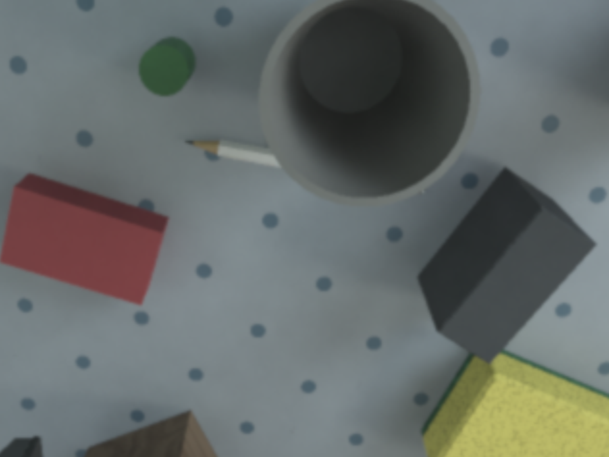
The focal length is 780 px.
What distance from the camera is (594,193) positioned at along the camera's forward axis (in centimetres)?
35.4

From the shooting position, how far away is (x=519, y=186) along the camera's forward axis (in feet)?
1.062

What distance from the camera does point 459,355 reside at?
0.381 meters

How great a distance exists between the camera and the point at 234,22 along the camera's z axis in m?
0.326

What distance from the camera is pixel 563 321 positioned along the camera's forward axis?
1.231 feet

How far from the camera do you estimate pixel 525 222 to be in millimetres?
300

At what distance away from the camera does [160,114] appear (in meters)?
0.339

